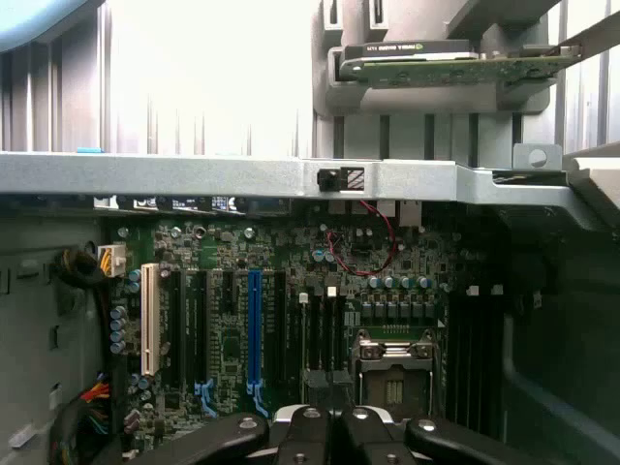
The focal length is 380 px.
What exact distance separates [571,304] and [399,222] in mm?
124

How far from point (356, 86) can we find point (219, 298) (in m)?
0.20

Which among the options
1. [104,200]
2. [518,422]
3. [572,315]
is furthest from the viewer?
[518,422]

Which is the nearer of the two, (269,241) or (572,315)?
(572,315)

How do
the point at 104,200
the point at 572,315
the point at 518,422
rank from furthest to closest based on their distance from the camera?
the point at 518,422, the point at 572,315, the point at 104,200

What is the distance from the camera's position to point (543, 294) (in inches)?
10.78

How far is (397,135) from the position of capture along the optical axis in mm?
328

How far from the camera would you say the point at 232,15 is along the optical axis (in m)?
0.31

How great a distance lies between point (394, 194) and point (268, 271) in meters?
0.17

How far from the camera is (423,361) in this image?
1.024 ft

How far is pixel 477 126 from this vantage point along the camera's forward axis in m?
0.33

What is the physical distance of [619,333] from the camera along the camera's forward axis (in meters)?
0.21

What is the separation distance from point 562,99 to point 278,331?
12.50 inches

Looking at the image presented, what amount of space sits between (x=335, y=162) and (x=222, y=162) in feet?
0.16

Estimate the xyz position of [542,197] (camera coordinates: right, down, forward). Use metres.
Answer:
(0.113, -0.019, 0.183)

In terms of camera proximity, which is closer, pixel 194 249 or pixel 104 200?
pixel 104 200

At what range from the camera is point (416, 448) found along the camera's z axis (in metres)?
0.09

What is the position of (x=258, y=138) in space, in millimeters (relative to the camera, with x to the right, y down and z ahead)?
(-43, -83, 319)

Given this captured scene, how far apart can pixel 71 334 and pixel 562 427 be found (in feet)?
1.12

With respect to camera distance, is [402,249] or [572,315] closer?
[572,315]

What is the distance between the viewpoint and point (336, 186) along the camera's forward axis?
0.16 meters

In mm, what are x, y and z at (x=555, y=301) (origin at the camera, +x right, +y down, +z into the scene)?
(172, 45, 263)

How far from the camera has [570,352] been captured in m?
0.25
